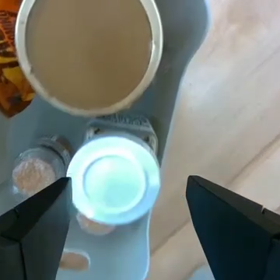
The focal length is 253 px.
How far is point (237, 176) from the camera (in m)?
0.23
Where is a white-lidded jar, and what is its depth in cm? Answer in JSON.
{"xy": [112, 180], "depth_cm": 12.0}
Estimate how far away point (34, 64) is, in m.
0.10
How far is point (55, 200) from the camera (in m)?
0.08
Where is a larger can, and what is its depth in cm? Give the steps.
Position in the image: (89, 51)
Edges: (17, 58), (160, 58)
Size in the image = 160 − 17 = 143 px
Physical size ≈ 5.7 cm
Depth = focal length × physical size / size in the image = 253 × 5.7 / 143 = 10.1 cm
